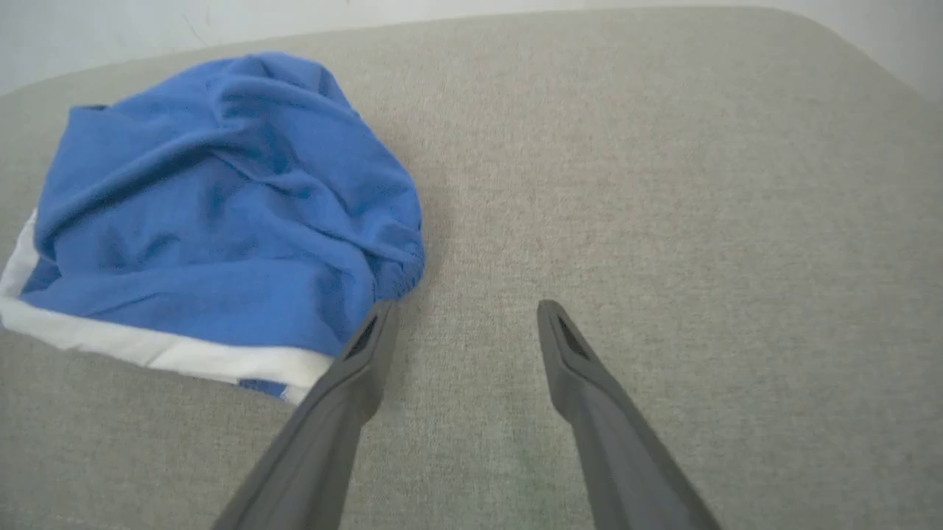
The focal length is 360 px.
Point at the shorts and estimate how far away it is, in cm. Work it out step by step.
Position in the image: (220, 213)
Edges: (187, 375), (264, 53)
Span in pixels = sqrt((264 - 187)**2 + (375 - 53)**2) = 331 px
Actual span ~ 13.3 cm
Distance = focal length * actual span / span in pixels = 360 * 13.3 / 331 = 14.5 cm
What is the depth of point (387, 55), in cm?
32.2
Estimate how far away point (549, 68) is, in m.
0.282
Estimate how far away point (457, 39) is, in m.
0.333
